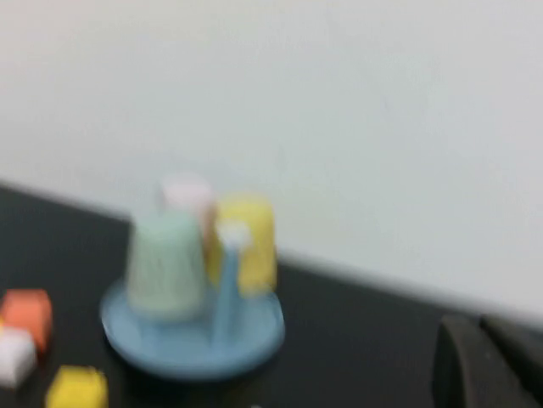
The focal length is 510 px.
The distance separating the stand at (193, 341) and pixel (30, 62) is roughly 460 millimeters.
The distance separating pixel (108, 190) and pixel (103, 101) is roughly 125 millimeters.
The distance separating pixel (328, 381) and pixel (339, 305) is roughly 113 millimeters.
The distance separating pixel (125, 351) and pixel (528, 139) is roughly 413 millimeters.
Looking through the camera, the stand at (193, 341) is about 460 millimeters away.
From the viewpoint of this photo, pixel (108, 190) is 718 millimeters away.
Depth-wise, pixel (30, 62) exceeds pixel (328, 381) by 237 millimeters.
